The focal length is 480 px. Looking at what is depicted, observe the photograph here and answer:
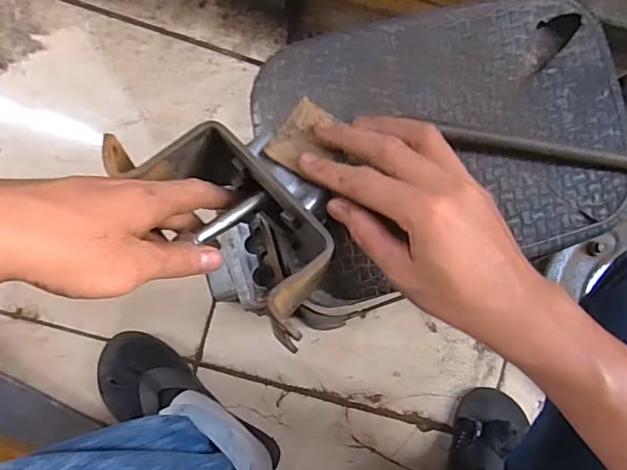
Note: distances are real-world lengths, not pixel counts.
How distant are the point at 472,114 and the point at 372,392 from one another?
40.2 centimetres

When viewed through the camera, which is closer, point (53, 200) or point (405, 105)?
point (53, 200)

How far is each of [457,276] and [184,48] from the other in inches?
22.11

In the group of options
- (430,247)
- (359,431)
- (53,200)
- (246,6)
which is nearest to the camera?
(53,200)

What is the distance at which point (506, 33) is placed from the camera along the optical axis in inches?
14.97

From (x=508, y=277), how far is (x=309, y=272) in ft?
0.359

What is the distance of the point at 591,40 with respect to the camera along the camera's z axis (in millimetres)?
377

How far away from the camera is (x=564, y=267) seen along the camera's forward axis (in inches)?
24.02

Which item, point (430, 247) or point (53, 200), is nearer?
point (53, 200)

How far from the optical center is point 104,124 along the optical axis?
683mm

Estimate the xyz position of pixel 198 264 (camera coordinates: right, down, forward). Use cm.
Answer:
(-6.4, 1.9, 28.5)

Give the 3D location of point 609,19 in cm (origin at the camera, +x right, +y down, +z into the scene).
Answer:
(31.0, -22.0, 51.1)

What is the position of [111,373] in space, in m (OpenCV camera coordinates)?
(-0.245, 0.176, 0.608)

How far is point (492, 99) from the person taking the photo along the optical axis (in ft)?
1.221

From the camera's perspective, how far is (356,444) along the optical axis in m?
0.617

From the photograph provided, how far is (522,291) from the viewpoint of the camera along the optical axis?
25.3cm

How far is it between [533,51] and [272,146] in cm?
23.1

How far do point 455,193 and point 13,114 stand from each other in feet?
2.086

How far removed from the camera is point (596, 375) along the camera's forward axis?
241 millimetres

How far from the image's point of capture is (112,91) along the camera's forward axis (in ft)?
2.274

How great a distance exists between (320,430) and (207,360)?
178mm

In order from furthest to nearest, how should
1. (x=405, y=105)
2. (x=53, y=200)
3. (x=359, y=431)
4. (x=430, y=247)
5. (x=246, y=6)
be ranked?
(x=246, y=6), (x=359, y=431), (x=405, y=105), (x=430, y=247), (x=53, y=200)

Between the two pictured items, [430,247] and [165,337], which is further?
[165,337]
